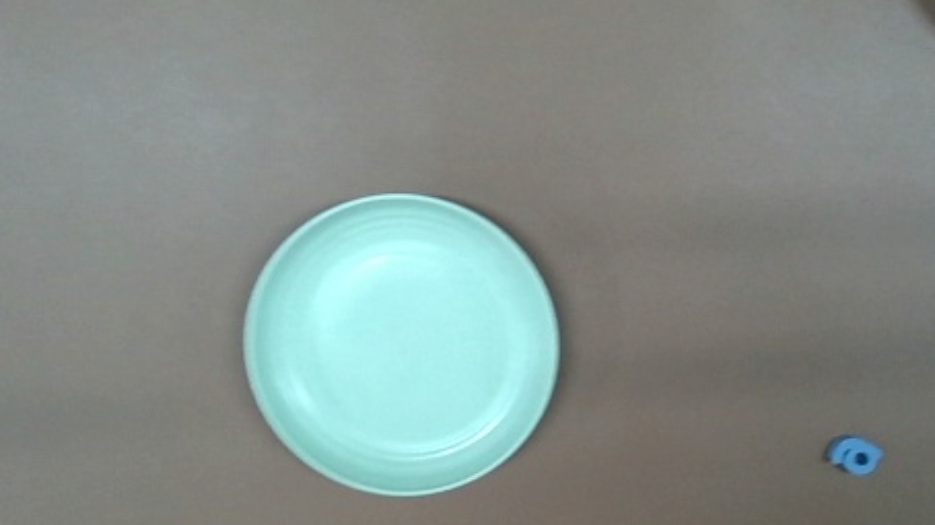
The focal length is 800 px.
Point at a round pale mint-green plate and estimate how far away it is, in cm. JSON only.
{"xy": [402, 340], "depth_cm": 53.7}
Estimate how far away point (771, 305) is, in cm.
54.9
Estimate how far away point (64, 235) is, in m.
0.514
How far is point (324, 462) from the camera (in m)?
0.539
